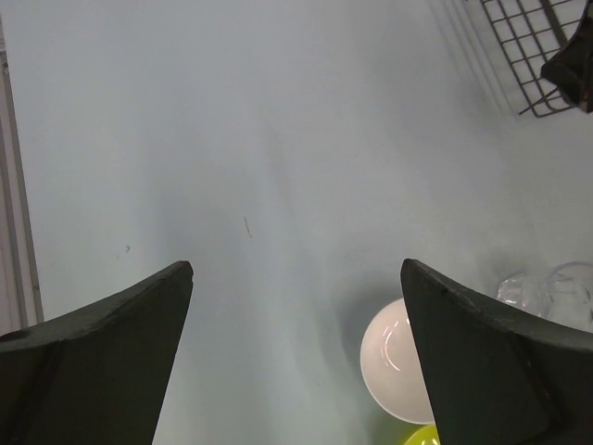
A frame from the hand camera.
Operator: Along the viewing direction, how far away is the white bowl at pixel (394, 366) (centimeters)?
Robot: approximately 40.0cm
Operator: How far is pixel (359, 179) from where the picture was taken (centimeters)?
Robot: approximately 43.3cm
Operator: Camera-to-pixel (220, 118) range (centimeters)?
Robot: approximately 44.2cm
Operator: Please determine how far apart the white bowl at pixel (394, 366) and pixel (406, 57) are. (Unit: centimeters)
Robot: approximately 37.8cm
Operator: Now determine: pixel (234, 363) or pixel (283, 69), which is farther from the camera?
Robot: pixel (283, 69)
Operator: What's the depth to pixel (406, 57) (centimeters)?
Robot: approximately 46.2cm
